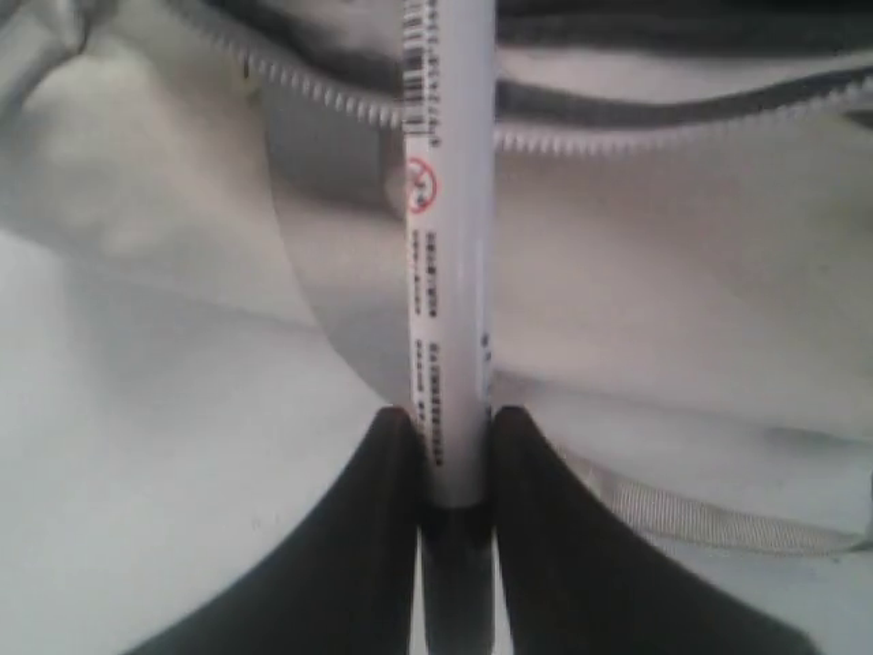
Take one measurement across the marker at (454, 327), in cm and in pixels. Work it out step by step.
Actual span ≈ 1.3 cm
Opposite edges: (411, 327), (489, 327)
Span in pixels = 489 - 411 = 78 px
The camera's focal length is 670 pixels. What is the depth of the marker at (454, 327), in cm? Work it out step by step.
Depth = focal length × actual span / span in pixels = 670 × 1.3 / 78 = 11.2 cm
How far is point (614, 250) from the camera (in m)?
0.22
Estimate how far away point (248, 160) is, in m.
0.23
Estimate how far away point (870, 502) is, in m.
0.23
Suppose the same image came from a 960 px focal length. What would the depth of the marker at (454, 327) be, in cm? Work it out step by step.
Depth = focal length × actual span / span in pixels = 960 × 1.3 / 78 = 16.0 cm
